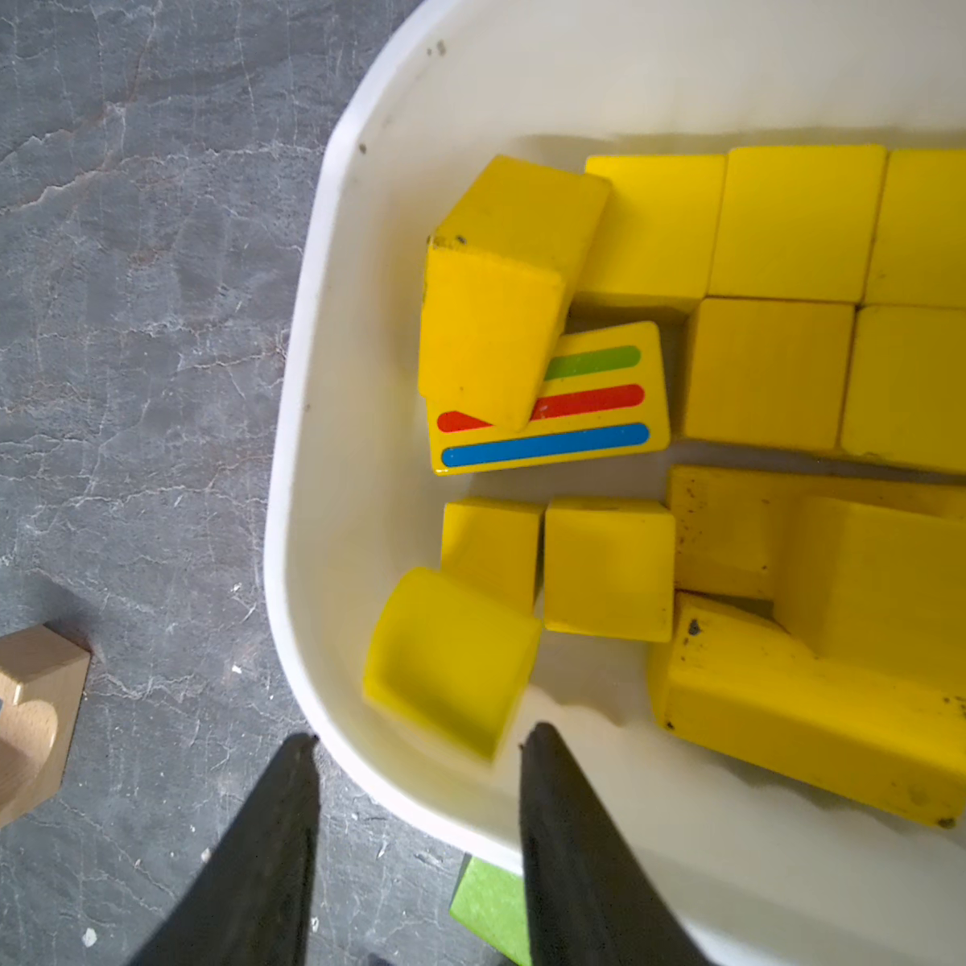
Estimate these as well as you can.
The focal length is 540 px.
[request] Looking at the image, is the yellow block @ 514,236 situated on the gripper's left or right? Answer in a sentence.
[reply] To center on the yellow block @ 514,236, the arm must translate right.
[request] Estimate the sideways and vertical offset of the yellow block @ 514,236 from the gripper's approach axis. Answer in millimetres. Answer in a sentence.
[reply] The alignment correction needed for the yellow block @ 514,236 in the tool frame is 20 mm right and 78 mm up.
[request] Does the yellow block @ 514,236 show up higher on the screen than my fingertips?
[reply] Yes.
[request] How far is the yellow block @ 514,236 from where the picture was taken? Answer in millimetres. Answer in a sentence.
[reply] The yellow block @ 514,236 lies at roughly 111 mm from the camera.
